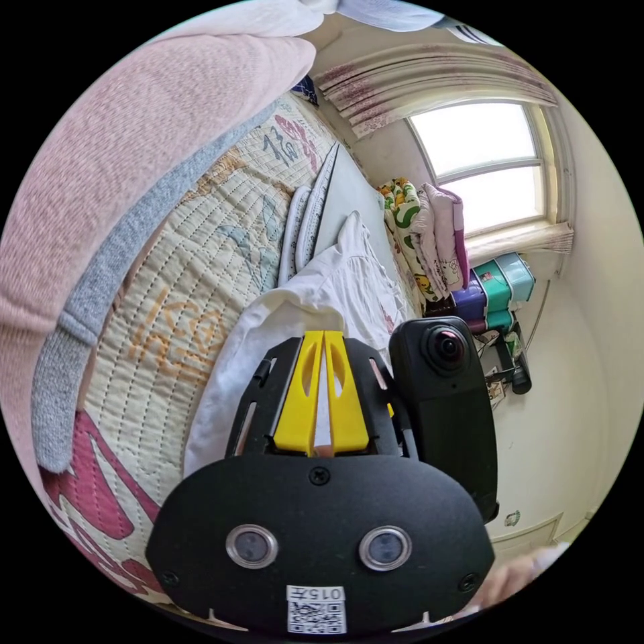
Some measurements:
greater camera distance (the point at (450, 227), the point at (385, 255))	The point at (450, 227).
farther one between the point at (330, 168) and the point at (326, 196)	The point at (330, 168).
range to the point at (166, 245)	0.099m.
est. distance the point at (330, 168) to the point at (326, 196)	0.210m.
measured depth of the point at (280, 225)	0.220m.
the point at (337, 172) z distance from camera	0.436m.
